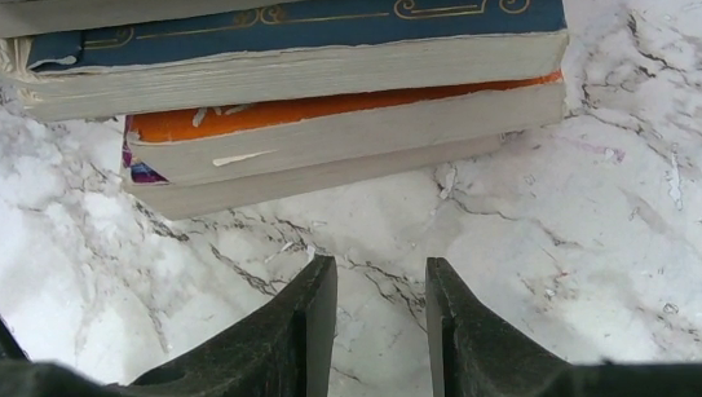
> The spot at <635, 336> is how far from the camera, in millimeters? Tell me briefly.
The z-distance from the camera to the spot at <635, 336> is 162 mm.
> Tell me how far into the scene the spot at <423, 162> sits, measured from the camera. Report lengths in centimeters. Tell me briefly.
The distance between the lens and the spot at <423, 162> is 19.7 cm.
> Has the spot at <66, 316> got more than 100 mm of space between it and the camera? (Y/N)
Y
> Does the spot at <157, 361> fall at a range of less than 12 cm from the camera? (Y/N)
N
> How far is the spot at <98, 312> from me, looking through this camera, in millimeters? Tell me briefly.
Relative to the camera, the spot at <98, 312> sits at a depth of 216 mm.
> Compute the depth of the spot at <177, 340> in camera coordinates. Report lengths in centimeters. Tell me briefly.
From the lens, the spot at <177, 340> is about 20.3 cm away.
